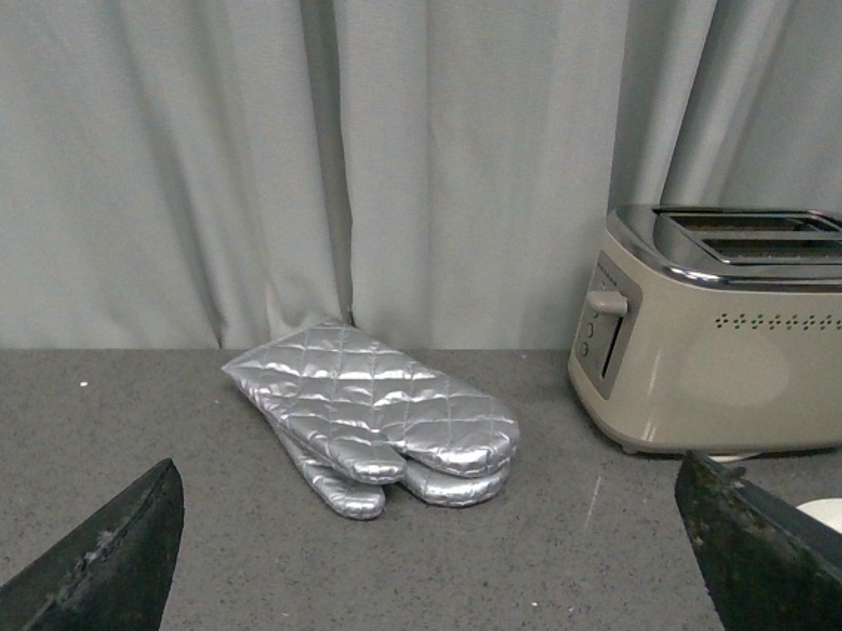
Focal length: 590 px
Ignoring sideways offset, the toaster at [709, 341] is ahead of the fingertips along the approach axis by 32.6 centimetres.
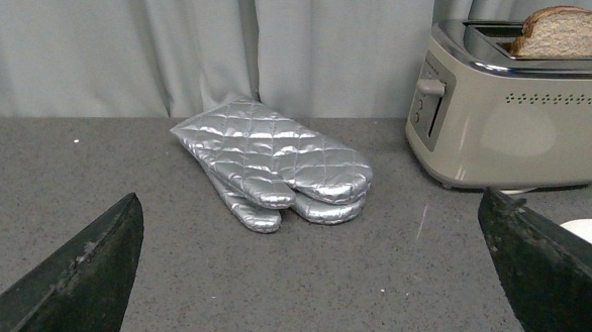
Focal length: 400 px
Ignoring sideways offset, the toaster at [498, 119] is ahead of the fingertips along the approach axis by 32.7 centimetres.
